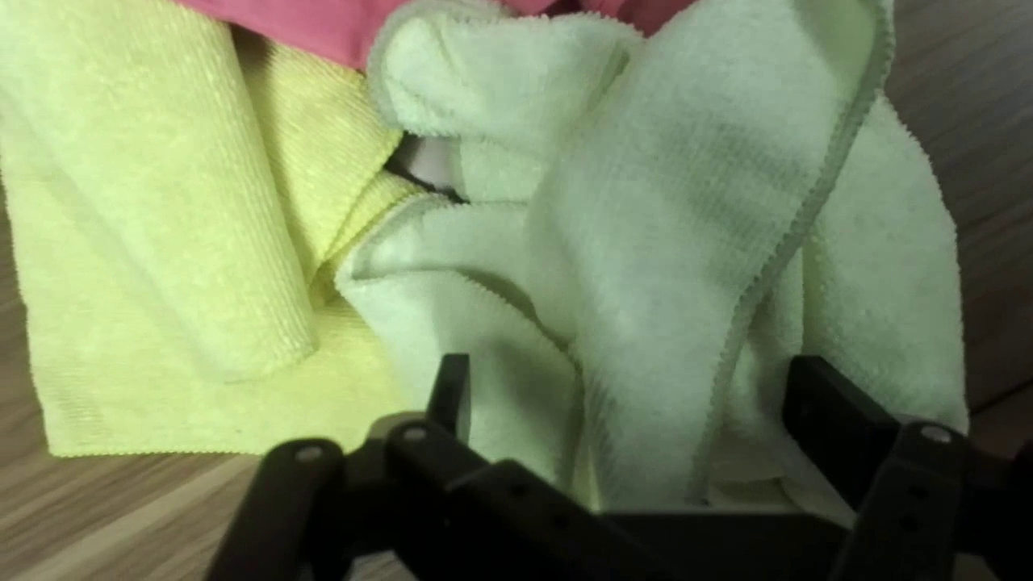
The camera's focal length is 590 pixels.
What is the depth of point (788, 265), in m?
0.141
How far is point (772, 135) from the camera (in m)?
0.127
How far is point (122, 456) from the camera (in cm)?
24.0
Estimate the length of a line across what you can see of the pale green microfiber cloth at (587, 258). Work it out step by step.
Physical size ≈ 16.8 cm
Edges: (349, 258), (955, 258)
Apparent size = 955 − 349 = 606 px
